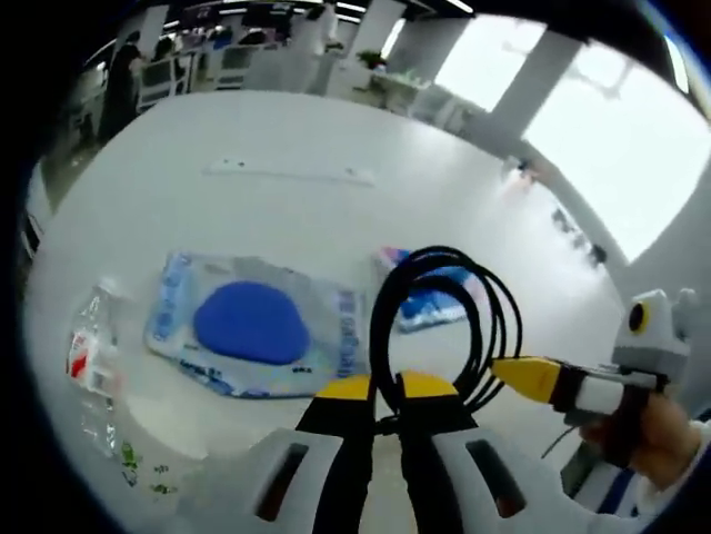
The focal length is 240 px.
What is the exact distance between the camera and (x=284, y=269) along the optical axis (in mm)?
228

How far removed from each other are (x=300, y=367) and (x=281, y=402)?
1.44 inches

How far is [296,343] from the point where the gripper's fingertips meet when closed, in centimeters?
9.9

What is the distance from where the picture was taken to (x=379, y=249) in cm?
30.1

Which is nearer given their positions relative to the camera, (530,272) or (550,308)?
(550,308)

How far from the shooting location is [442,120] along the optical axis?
235.1 cm

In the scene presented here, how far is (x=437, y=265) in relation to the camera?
0.143 meters

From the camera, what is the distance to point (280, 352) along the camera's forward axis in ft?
0.605

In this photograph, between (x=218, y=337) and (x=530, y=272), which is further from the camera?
(x=530, y=272)

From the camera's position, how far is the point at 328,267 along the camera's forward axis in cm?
26.8

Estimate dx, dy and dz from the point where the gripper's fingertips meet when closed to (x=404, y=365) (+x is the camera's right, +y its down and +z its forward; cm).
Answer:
(3.0, 4.4, 10.6)

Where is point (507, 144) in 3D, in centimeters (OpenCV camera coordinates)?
(144.5, -145.1, 207.4)

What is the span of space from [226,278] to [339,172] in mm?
278

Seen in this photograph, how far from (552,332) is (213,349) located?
1.730 feet

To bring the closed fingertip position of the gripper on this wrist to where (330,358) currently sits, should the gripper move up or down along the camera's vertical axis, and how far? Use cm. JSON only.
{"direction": "down", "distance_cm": 2.4}

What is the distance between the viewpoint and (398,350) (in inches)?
9.37

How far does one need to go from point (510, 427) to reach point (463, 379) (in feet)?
0.588

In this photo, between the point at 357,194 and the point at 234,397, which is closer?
the point at 234,397

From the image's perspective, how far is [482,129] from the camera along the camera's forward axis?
2213 mm

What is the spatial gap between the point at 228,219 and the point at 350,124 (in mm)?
487

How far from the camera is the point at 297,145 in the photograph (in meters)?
0.407

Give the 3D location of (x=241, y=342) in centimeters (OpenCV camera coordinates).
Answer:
(-11.9, 5.9, 17.4)

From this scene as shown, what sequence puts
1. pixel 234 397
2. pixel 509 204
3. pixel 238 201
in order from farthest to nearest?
pixel 509 204 → pixel 238 201 → pixel 234 397

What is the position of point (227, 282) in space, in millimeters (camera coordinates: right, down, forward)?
(-147, 8, 197)

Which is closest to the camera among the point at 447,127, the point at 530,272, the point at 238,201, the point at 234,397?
the point at 234,397

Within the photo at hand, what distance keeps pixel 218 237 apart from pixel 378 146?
440 millimetres

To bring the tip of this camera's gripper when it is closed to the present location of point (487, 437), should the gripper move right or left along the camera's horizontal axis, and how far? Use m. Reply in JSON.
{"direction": "right", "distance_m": 0.035}
